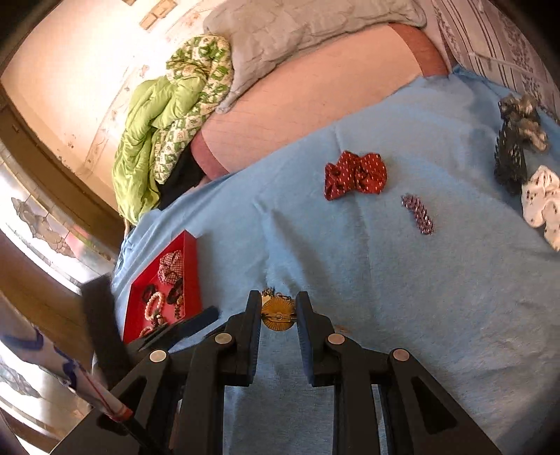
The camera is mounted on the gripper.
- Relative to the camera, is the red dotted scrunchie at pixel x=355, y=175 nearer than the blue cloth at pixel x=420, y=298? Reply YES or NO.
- NO
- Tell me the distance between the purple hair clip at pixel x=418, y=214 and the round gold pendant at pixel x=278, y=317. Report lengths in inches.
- It comes to 7.2 in.
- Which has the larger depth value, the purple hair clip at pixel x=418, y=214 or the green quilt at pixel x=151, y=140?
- My answer is the green quilt.
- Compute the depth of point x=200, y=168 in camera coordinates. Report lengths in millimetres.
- I'd say 689 mm.
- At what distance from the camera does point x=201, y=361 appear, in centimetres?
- Somewhere near 6.3 cm.
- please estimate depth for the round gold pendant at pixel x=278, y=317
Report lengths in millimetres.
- I'd say 115 mm.
